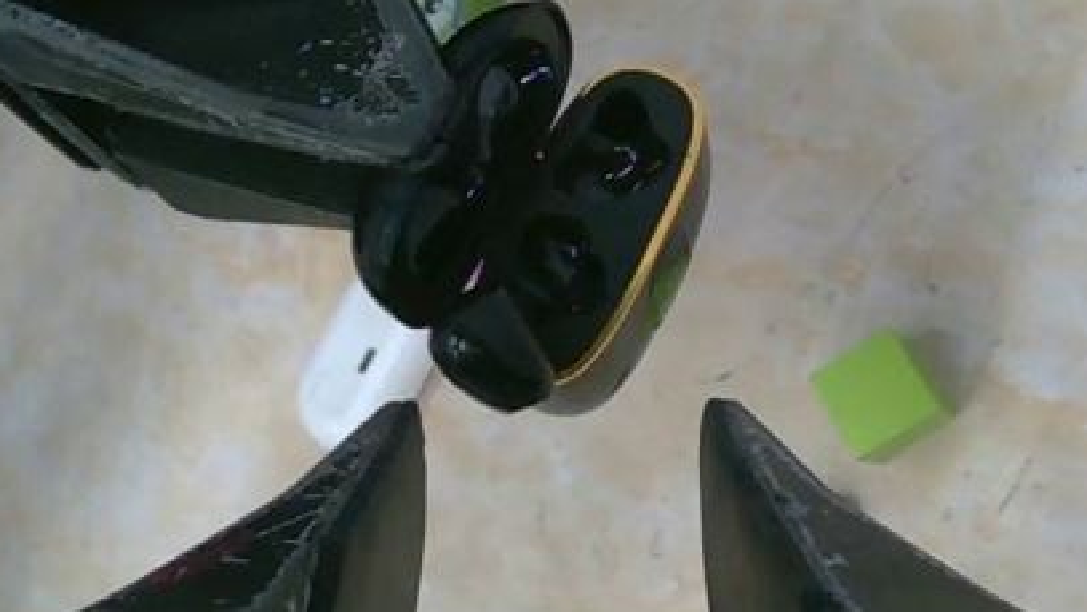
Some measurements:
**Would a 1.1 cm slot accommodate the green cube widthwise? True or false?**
False.

